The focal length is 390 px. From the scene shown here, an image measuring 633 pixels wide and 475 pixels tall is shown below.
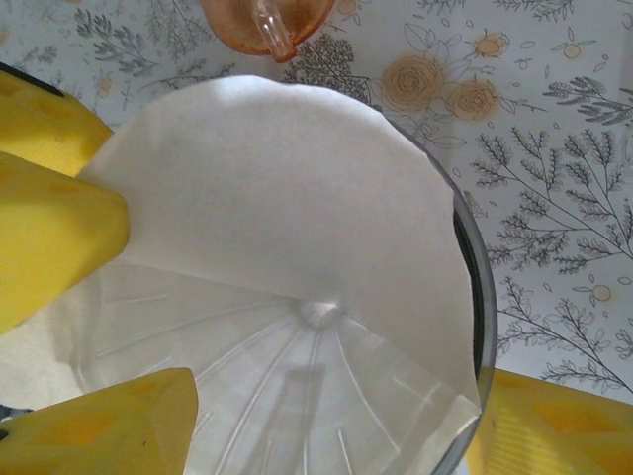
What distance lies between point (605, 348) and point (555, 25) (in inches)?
7.83

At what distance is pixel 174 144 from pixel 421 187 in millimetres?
61

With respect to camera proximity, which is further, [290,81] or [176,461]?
[290,81]

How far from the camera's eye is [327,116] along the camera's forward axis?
86 millimetres

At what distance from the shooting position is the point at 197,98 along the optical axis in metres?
0.090

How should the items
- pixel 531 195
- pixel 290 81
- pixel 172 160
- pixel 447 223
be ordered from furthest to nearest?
1. pixel 290 81
2. pixel 531 195
3. pixel 172 160
4. pixel 447 223

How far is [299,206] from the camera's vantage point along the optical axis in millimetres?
110

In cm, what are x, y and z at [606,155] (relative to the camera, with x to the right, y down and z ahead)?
(17.0, -4.8, 22.6)

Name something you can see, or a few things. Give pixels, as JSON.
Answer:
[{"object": "dripper", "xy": [298, 397]}]

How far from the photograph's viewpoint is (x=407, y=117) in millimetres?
258

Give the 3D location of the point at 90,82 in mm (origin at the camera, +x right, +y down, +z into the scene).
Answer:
(-198, -133, 330)

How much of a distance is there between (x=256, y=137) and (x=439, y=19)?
0.747 ft

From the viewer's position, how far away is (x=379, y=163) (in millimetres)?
86

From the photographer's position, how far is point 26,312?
8.2 centimetres

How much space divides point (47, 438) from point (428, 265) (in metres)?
0.077

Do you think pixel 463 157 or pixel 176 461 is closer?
pixel 176 461

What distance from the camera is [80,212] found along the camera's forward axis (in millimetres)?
83

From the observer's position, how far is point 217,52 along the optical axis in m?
0.301
